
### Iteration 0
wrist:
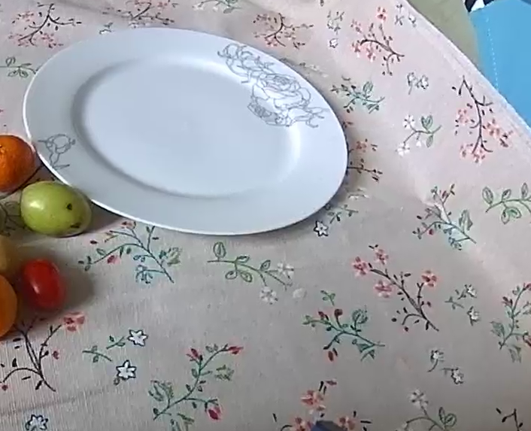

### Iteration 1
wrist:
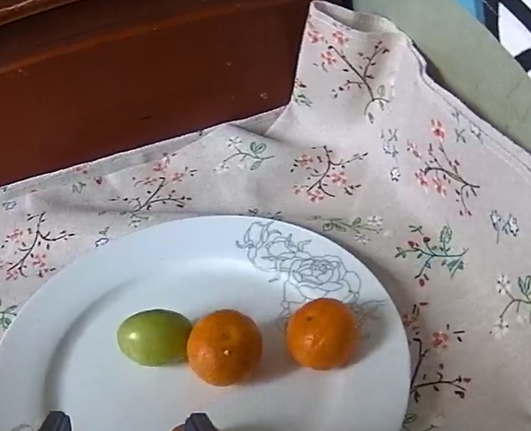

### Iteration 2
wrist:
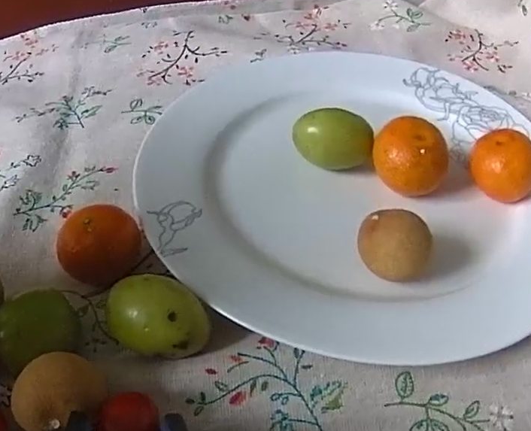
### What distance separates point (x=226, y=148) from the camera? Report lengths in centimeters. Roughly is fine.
Approximately 27 centimetres

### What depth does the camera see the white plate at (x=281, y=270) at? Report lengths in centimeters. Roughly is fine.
Approximately 21 centimetres

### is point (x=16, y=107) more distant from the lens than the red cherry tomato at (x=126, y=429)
Yes

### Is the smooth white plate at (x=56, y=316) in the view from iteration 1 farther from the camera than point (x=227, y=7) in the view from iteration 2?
No

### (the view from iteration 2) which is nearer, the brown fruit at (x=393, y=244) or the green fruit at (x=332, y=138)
The brown fruit

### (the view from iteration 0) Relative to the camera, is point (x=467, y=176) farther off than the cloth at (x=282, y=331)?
Yes

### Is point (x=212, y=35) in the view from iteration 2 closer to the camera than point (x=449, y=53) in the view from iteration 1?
No

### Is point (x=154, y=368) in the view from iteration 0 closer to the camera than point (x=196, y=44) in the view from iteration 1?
Yes

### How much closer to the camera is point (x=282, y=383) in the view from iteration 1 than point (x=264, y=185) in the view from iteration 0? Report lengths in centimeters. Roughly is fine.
9 centimetres

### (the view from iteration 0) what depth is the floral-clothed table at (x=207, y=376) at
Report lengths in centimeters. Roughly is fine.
Approximately 24 centimetres

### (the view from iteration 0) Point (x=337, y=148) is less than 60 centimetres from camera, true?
Yes

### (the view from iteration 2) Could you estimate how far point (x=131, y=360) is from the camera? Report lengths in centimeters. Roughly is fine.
Approximately 19 centimetres

